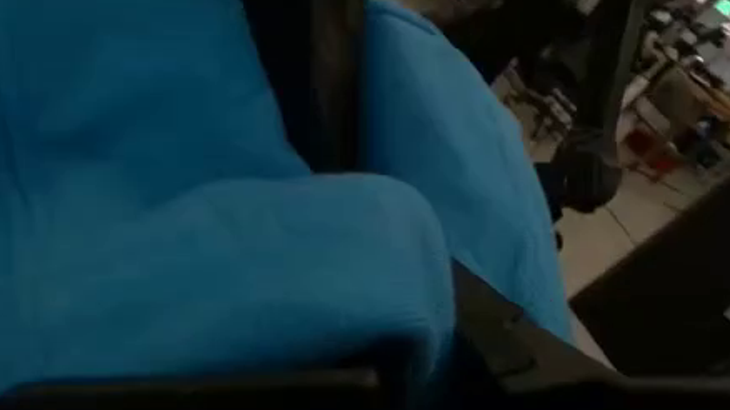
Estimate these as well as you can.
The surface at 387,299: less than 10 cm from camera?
Yes
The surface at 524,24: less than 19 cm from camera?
No
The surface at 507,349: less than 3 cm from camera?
No
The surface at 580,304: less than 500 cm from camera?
Yes
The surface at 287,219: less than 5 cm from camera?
No
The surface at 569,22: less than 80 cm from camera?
Yes
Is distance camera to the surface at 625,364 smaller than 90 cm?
No
